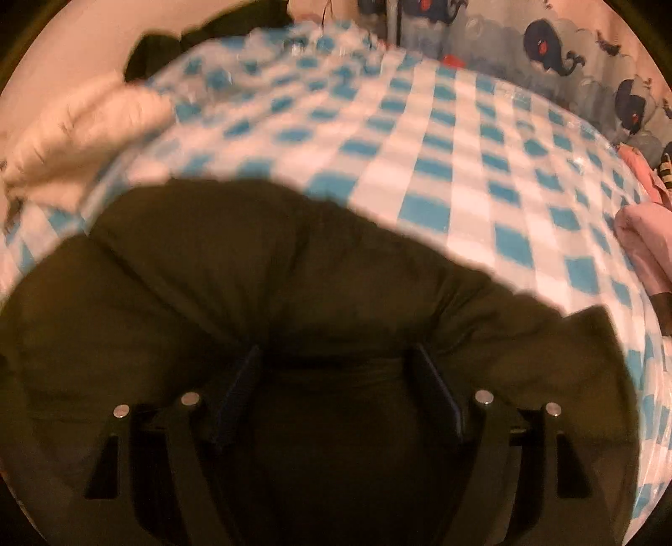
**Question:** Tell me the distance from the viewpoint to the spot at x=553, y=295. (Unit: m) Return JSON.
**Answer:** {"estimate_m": 0.204}

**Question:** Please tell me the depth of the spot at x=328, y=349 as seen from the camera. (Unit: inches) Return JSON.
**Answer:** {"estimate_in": 5.1}

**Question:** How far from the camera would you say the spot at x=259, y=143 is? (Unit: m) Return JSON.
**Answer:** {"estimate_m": 0.353}

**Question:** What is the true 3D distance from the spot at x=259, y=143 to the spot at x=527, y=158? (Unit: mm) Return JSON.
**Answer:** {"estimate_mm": 506}

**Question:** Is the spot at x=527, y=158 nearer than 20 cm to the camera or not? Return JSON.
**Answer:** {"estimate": false}

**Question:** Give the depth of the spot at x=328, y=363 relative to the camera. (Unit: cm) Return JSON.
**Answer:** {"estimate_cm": 13.0}

